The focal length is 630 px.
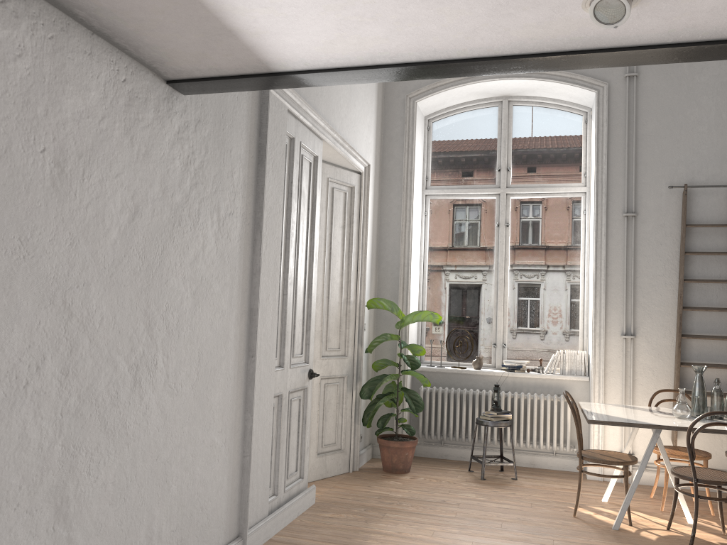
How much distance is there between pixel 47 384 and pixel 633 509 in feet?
14.8

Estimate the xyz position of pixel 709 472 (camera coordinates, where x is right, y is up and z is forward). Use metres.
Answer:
(2.42, -1.37, 4.41)

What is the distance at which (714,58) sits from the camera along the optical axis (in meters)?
2.36

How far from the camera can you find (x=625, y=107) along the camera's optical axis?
610 cm

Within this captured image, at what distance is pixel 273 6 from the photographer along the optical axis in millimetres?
2124

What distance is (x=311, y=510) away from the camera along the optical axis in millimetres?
4635

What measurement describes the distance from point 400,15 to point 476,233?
4.89 metres

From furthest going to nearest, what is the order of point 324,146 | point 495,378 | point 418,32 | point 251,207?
point 495,378
point 324,146
point 251,207
point 418,32

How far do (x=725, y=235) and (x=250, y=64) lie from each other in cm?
497

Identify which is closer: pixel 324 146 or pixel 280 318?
pixel 280 318

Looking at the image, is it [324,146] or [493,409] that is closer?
[324,146]

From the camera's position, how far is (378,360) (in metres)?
6.12

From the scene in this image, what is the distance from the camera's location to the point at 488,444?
633 cm

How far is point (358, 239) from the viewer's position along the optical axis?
597 centimetres

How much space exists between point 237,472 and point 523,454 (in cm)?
366

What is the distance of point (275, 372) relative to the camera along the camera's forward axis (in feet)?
13.6

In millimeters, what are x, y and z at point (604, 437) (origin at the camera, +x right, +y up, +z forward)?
(2272, -1505, 5935)

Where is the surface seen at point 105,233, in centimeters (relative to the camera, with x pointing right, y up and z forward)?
(-102, 17, 248)

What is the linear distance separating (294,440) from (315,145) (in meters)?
2.21

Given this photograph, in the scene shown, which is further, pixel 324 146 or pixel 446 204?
pixel 446 204

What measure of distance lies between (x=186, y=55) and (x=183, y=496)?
2.04 m

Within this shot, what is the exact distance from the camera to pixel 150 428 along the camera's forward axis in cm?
280

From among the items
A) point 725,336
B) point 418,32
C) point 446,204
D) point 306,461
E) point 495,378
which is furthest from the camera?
point 446,204
